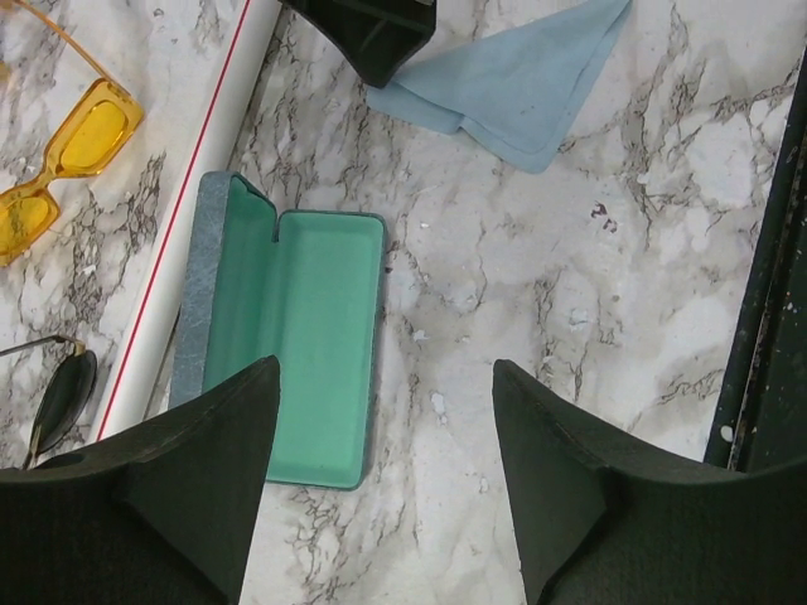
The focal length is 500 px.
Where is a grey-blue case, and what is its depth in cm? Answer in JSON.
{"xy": [296, 340], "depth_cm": 30.3}
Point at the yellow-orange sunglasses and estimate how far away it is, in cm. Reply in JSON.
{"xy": [63, 158], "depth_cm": 30.0}
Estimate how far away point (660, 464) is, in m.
0.072
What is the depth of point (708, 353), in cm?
28.5
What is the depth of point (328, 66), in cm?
32.6
